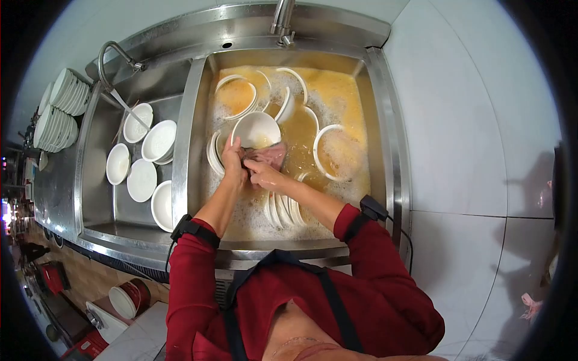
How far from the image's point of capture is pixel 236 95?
0.528 metres

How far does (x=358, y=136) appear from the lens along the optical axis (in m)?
0.548

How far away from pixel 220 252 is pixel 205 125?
0.376 meters

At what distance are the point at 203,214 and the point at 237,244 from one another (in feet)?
0.534

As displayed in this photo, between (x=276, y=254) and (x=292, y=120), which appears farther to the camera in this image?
(x=292, y=120)

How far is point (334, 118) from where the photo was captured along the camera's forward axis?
1.790ft

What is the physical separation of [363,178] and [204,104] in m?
0.556

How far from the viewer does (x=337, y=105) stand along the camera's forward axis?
0.547m

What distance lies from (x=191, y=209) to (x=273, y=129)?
32.8 centimetres

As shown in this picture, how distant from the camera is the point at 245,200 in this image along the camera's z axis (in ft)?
1.678

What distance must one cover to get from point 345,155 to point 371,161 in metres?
0.085

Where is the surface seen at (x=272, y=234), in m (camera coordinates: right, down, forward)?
(-0.034, 0.134, 0.518)

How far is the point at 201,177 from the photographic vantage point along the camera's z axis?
1.658 ft

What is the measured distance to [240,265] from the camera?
1.296 ft

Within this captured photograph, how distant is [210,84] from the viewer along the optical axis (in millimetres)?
516

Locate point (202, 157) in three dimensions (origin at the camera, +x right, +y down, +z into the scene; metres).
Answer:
(-0.241, -0.089, 0.503)

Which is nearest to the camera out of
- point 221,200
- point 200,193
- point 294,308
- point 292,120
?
point 294,308

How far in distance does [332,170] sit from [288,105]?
0.800ft

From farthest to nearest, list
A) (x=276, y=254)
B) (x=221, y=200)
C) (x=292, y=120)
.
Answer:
(x=292, y=120) → (x=221, y=200) → (x=276, y=254)

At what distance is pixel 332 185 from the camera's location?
1.771 ft

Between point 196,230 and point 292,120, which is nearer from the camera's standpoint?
point 196,230

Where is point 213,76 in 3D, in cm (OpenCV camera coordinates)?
(-24.6, -38.2, 52.0)

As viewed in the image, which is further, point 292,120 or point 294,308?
point 292,120
